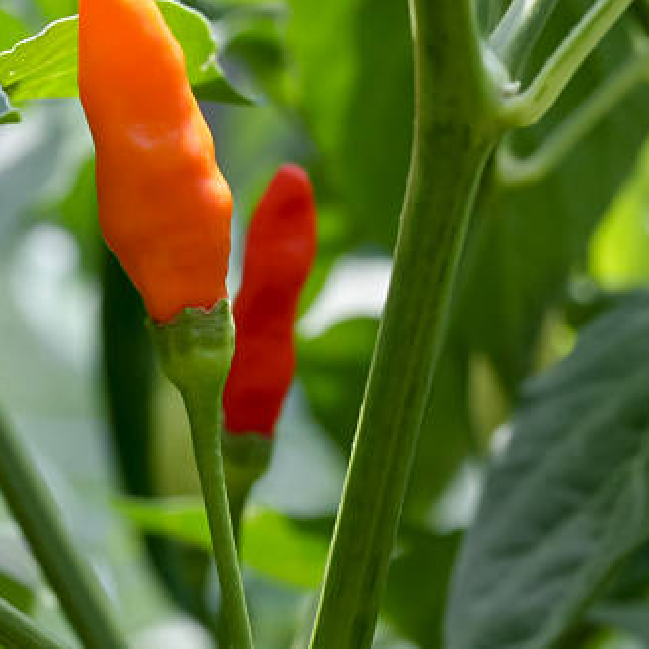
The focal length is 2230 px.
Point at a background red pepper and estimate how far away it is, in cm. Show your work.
Pixel: (271, 302)
Edges: (247, 432), (292, 164)
Size in pixels = sqrt((292 - 247)**2 + (432 - 164)**2) = 272 px
Physical size ~ 3.5 cm
Depth = focal length * physical size / size in pixels = 2230 * 3.5 / 272 = 28.7 cm
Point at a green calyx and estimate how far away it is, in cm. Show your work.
Pixel: (198, 352)
Edges: (196, 407), (198, 308)
Size in pixels = sqrt((198 - 196)**2 + (407 - 308)**2) = 99 px
Physical size ~ 1.1 cm
Depth = focal length * physical size / size in pixels = 2230 * 1.1 / 99 = 24.8 cm
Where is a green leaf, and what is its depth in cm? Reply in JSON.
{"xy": [62, 58], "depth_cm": 24.9}
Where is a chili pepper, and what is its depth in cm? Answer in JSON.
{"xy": [150, 146], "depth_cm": 24.2}
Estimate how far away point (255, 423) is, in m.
0.286
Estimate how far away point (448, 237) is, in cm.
23.8
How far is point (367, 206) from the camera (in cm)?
39.8
